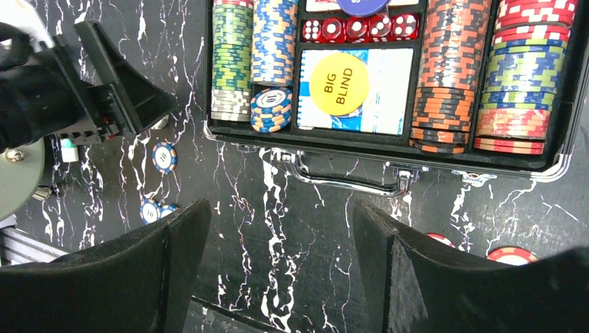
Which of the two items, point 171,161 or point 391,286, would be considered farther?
point 171,161

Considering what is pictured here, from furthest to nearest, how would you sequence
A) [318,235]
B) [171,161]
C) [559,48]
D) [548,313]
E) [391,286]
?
[171,161]
[318,235]
[559,48]
[391,286]
[548,313]

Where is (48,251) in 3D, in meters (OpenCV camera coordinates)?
(-0.457, 0.152, 0.551)

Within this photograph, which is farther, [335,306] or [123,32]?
[123,32]

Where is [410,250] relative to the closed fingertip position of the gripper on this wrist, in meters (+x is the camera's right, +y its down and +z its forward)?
(0.039, 0.004, -0.069)

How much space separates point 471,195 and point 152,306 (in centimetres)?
24.4

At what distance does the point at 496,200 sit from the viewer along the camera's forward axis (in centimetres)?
23.8

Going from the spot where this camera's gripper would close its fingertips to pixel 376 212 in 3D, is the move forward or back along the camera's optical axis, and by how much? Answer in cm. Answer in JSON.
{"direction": "back", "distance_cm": 3.1}

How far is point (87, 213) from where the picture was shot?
18.87 inches

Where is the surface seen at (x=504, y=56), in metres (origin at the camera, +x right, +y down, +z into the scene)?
(0.132, -0.071, 0.188)

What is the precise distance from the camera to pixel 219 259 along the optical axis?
371 millimetres

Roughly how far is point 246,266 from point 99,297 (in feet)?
0.994

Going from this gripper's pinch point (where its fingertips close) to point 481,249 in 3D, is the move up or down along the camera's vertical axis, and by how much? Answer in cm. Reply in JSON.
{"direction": "down", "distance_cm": 4.8}

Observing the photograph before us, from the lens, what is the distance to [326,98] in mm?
245

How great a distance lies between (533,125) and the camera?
0.604 feet

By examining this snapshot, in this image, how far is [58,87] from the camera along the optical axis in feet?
0.810

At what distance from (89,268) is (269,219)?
0.887 feet

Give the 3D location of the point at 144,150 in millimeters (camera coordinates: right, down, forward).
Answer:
(-201, -26, 401)

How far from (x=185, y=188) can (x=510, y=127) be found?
0.339 metres

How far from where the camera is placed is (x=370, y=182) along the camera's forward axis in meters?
0.279

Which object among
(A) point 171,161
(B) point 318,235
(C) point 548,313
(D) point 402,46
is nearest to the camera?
(C) point 548,313

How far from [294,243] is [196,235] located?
8.09 inches

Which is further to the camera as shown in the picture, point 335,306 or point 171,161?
point 171,161

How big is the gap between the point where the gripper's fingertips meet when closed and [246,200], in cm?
19.9

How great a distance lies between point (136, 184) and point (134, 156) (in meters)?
0.040

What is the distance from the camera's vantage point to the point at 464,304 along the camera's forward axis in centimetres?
5.5

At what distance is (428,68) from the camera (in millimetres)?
208
